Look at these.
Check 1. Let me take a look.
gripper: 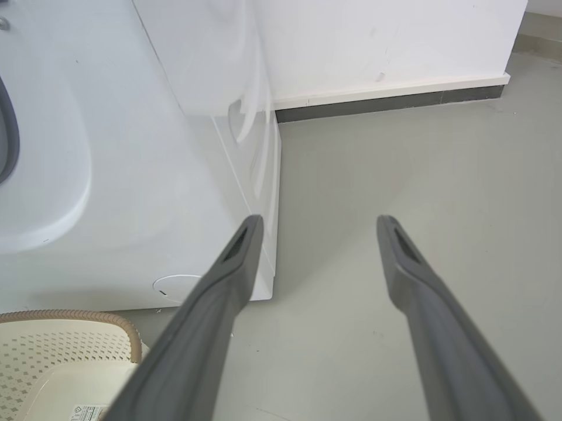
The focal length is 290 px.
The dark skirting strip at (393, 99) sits 81.8 cm from the camera.
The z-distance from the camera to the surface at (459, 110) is 78.6 cm.
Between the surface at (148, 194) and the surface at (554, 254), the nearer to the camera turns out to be the surface at (148, 194).
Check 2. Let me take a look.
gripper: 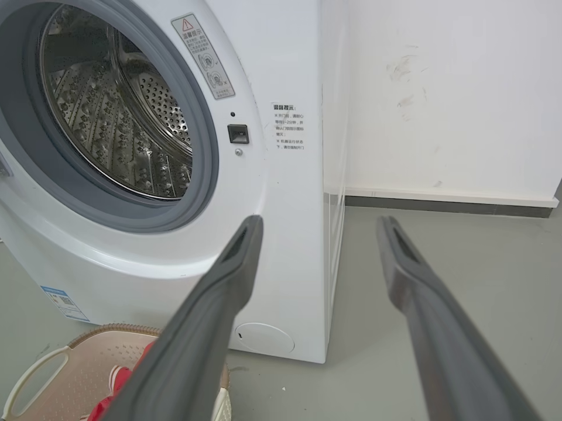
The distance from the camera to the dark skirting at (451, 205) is 91.1 cm.
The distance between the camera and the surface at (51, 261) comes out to 57.4 cm.
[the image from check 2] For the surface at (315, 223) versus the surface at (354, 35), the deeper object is the surface at (354, 35).
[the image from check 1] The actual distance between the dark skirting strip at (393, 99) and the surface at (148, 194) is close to 76.1 cm.
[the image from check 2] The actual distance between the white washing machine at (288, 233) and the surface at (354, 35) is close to 61.4 cm.
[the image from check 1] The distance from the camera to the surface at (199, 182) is 28.8 cm.
